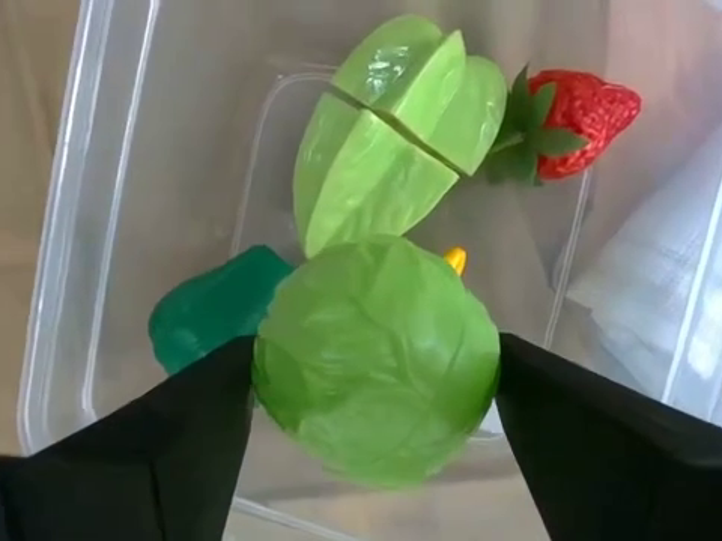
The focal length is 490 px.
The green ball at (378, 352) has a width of 5 centimeters.
